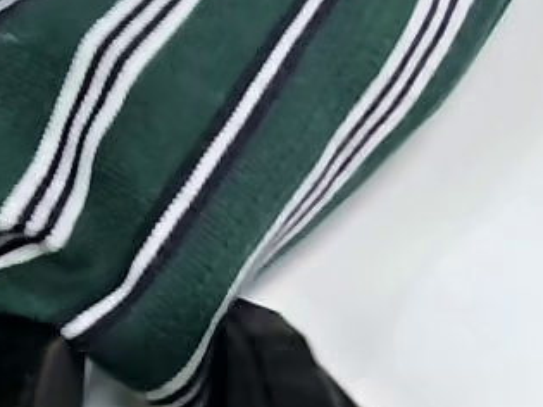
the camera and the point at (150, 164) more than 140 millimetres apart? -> No
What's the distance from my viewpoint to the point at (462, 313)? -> Roughly 102 millimetres
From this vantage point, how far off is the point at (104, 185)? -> Roughly 84 millimetres
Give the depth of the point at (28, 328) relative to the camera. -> Roughly 74 millimetres
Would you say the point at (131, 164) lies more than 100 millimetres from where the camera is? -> No
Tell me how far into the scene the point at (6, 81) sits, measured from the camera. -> Roughly 87 millimetres
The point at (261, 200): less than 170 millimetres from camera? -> Yes
